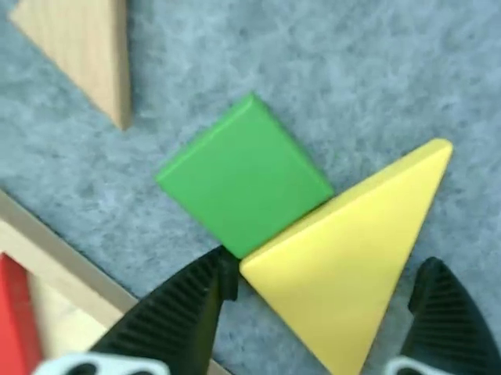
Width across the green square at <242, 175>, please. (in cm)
About 3.4 cm, judging by the image.
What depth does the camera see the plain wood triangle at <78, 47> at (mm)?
I'd say 80 mm.
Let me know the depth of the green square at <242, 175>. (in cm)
The depth is 9.2 cm.
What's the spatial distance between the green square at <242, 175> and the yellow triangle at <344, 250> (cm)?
About 3.6 cm, straight-line.
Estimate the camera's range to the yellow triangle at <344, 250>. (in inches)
Estimated at 4.0 in.
